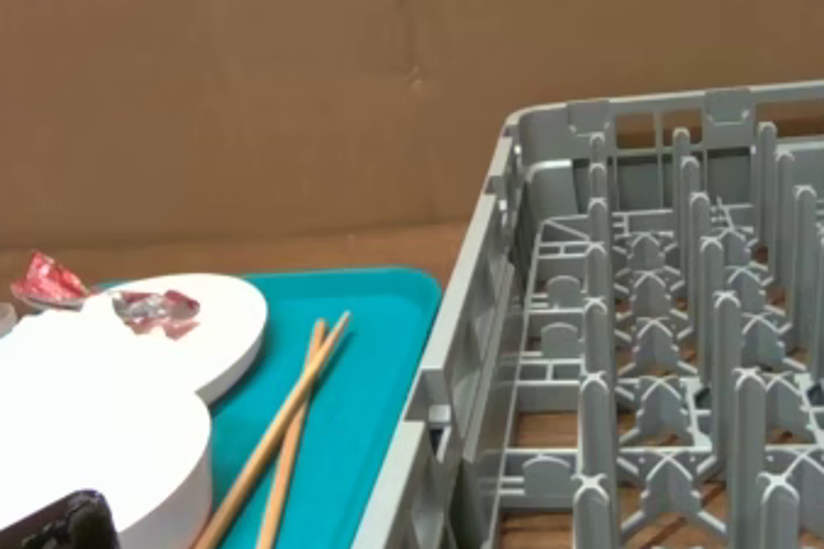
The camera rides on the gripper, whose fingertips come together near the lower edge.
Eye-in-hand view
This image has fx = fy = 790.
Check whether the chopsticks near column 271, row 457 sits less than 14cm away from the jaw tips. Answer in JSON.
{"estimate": false}
